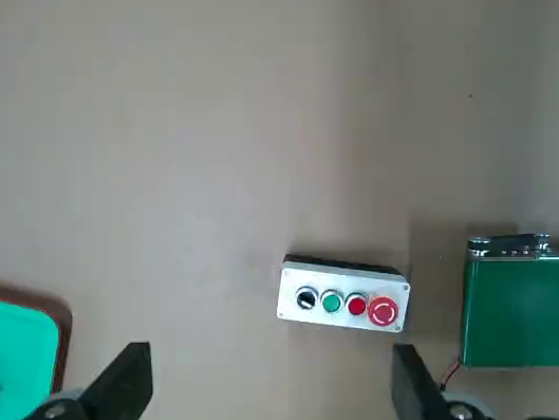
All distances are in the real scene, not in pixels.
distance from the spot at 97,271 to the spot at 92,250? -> 3.3 cm
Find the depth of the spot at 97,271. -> 61.2 cm
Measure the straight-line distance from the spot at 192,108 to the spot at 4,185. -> 29.2 cm
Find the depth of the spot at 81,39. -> 55.8 cm
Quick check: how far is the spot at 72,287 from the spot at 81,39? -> 35.0 cm
